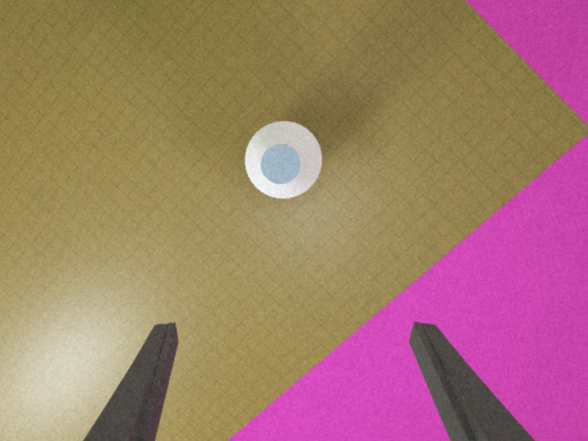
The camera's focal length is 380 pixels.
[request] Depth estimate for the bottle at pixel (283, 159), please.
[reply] 280 mm
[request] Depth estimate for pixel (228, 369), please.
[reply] 525 mm
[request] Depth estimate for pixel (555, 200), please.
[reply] 1169 mm
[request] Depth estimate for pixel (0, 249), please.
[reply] 490 mm
